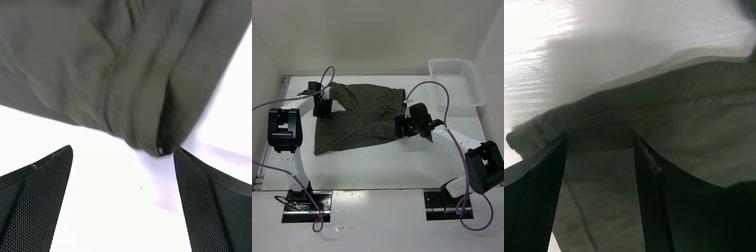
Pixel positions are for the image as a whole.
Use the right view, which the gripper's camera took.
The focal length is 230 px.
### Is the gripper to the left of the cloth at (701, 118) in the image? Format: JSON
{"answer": true}

